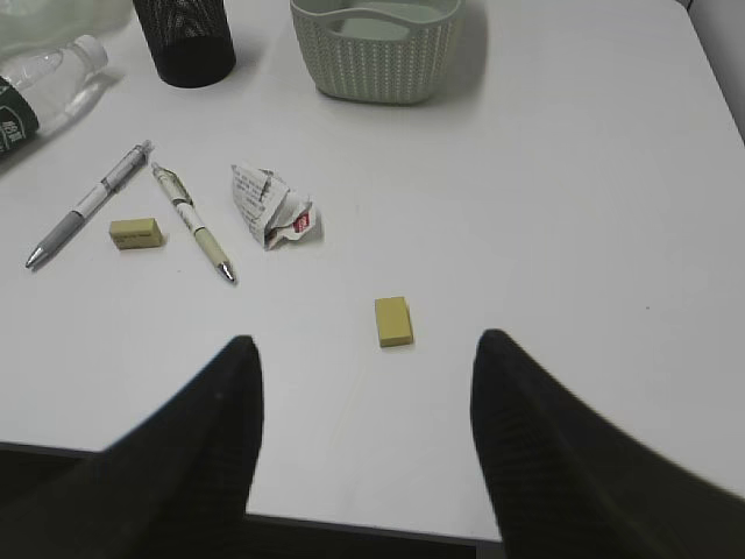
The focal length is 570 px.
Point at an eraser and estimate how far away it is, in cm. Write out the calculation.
Location: (394, 322)
Edge pixels: (390, 297), (397, 346)
Size in pixels = sqrt((397 - 390)**2 + (346 - 297)**2) = 49 px
Physical size ~ 3.4 cm
Distance = focal length * physical size / size in pixels = 570 * 3.4 / 49 = 39.6 cm
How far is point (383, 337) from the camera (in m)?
0.370
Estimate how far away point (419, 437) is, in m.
0.339
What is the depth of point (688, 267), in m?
0.411
